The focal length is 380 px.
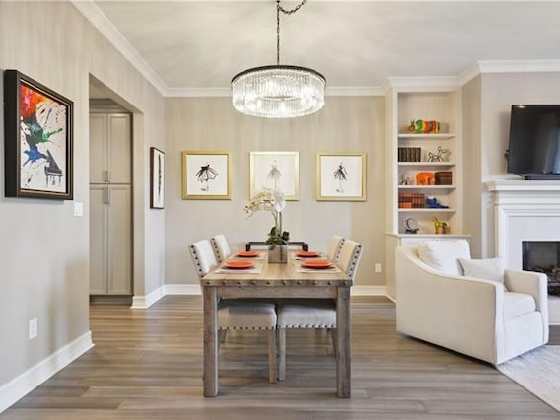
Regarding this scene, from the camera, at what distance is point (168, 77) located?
453cm

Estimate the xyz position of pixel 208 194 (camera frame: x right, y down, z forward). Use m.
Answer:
(-0.96, -0.20, 5.00)

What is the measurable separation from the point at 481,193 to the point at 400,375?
8.29 feet

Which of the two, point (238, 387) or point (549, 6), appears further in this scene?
point (549, 6)

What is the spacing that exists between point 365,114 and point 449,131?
110cm

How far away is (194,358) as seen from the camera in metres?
2.84

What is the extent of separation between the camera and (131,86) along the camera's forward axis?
3.88 m

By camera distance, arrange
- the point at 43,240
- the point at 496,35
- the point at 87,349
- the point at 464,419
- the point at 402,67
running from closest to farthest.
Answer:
the point at 464,419, the point at 43,240, the point at 87,349, the point at 496,35, the point at 402,67

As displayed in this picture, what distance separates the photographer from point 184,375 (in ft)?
8.36

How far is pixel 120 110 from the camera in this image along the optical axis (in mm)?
4400

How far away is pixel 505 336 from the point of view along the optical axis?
2760 mm

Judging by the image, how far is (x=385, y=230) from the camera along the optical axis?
500cm

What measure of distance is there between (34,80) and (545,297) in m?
4.07

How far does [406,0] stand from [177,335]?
337 centimetres

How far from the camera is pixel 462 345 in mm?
2868

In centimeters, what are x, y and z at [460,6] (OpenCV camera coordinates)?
(145, -163, 307)

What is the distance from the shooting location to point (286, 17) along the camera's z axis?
3.13 m

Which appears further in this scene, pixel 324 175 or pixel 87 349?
pixel 324 175

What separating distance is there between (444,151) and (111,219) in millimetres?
4262

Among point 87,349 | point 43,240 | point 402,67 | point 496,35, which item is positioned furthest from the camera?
point 402,67

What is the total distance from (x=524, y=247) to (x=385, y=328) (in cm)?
190

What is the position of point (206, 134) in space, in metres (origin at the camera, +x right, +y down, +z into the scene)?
(-0.99, -1.01, 5.02)

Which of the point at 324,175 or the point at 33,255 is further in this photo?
the point at 324,175
